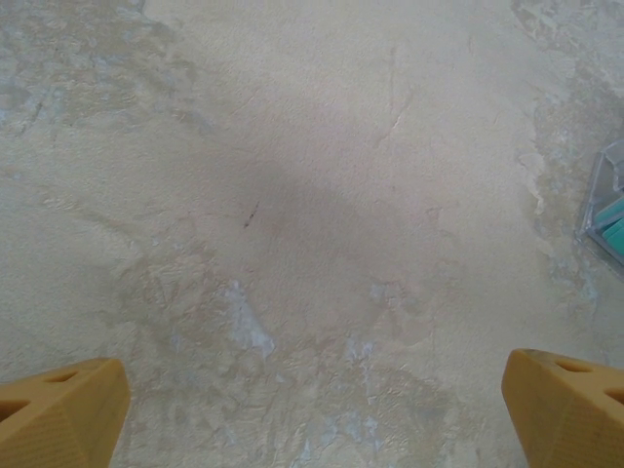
nearer of the spot at pixel (77, 159) and the spot at pixel (590, 208) - The spot at pixel (77, 159).
nearer of the spot at pixel (43, 331) and the spot at pixel (211, 70) - The spot at pixel (43, 331).
nearer of the spot at pixel (392, 389) and the spot at pixel (310, 91) - The spot at pixel (392, 389).
viewer distance to the spot at pixel (303, 252) - 0.18 metres.
